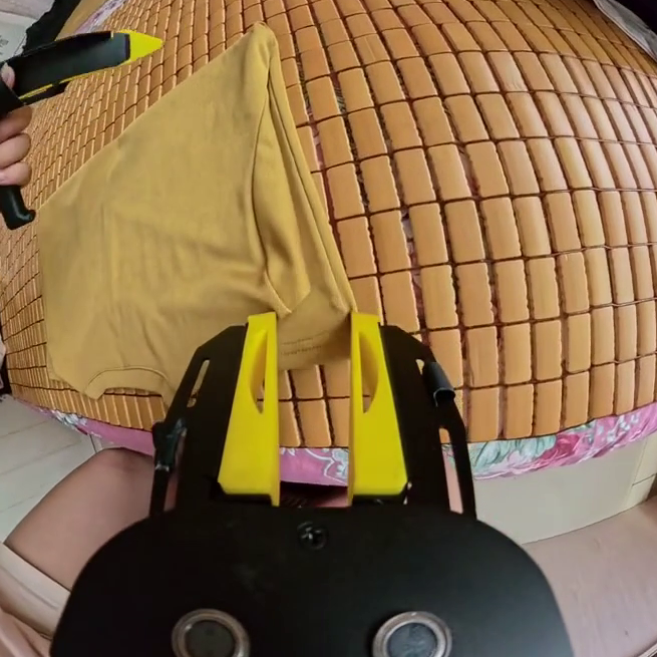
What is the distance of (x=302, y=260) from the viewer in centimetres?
16.4

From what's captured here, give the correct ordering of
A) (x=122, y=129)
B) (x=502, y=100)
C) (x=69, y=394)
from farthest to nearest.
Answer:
(x=69, y=394), (x=122, y=129), (x=502, y=100)

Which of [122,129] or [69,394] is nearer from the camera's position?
[122,129]

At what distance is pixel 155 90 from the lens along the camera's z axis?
20.3 centimetres

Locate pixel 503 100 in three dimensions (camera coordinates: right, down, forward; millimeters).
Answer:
(120, -149, 129)

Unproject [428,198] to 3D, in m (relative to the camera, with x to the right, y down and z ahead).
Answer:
(0.062, -0.078, 0.154)

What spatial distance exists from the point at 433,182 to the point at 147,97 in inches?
12.51

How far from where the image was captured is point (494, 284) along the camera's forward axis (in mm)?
152

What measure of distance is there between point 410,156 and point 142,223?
214 millimetres

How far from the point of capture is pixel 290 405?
19.6 cm

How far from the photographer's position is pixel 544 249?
0.458 feet

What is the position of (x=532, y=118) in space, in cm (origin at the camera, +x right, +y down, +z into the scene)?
(13.8, -13.6, 12.6)

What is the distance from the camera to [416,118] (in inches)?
5.86

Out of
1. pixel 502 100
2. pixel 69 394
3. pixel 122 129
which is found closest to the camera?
pixel 502 100

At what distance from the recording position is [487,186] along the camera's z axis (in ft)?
0.469

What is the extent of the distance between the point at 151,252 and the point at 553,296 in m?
0.293

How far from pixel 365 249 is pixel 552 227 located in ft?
0.399

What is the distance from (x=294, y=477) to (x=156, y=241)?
22.5cm

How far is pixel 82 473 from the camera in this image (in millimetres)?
293

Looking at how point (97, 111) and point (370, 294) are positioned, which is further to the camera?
point (97, 111)

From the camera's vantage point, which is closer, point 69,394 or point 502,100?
point 502,100

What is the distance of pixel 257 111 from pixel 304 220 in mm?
91

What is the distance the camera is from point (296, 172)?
15.8 centimetres
